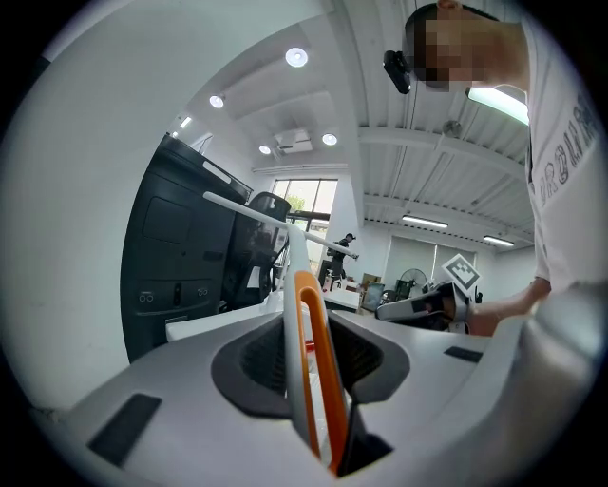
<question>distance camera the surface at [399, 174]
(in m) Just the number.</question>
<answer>2.14</answer>
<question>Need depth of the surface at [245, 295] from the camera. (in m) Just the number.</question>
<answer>0.91</answer>
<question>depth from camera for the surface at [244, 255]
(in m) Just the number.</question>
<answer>0.94</answer>
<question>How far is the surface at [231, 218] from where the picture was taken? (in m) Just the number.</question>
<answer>0.62</answer>
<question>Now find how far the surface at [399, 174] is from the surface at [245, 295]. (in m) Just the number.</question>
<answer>2.89</answer>
